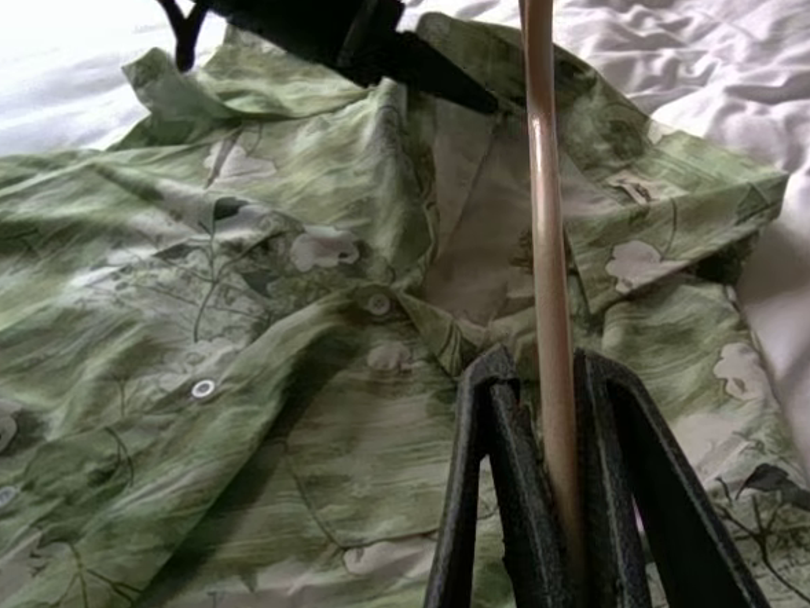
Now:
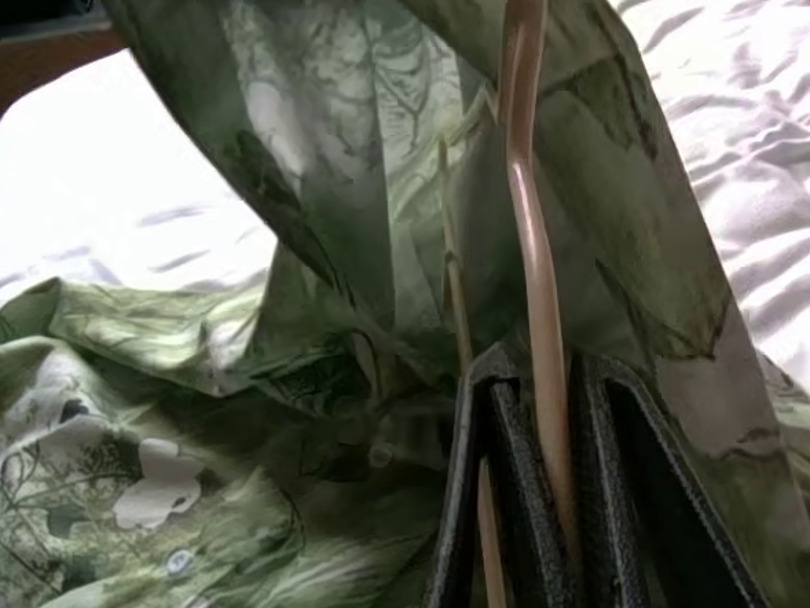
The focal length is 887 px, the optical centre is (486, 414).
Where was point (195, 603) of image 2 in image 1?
[27, 534]
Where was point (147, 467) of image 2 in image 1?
out of view
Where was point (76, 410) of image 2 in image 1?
out of view
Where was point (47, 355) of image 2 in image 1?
out of view
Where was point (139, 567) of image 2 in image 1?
out of view
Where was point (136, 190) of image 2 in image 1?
out of view
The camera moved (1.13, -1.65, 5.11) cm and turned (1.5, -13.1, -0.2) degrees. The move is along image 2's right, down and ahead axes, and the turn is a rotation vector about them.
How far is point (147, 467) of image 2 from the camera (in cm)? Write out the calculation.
Match in image 1: out of view, so can't triangulate
Depth by eye ~ 43.5 cm
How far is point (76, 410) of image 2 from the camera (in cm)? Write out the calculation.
Match in image 1: out of view, so can't triangulate
Depth by eye ~ 45.3 cm
